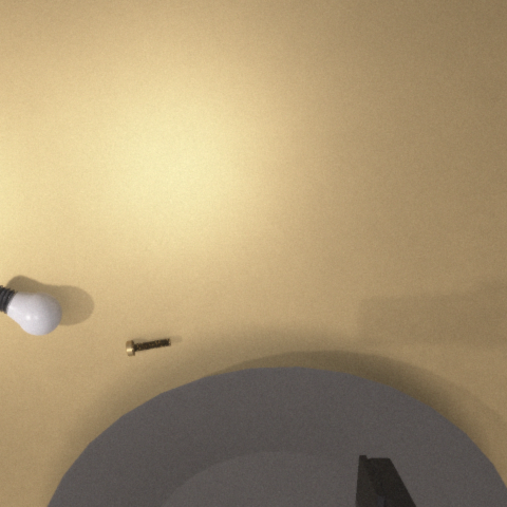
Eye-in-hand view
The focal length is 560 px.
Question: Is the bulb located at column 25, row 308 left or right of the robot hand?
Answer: left

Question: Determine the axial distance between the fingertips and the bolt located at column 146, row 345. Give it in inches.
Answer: roughly 4.3in

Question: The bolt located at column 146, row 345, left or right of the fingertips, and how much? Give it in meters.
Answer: left: 0.021m

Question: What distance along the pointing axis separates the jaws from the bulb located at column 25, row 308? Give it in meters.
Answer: roughly 0.098m

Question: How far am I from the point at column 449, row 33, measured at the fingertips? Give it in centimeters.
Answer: roughly 21.0cm

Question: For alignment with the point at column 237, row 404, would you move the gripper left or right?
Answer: right

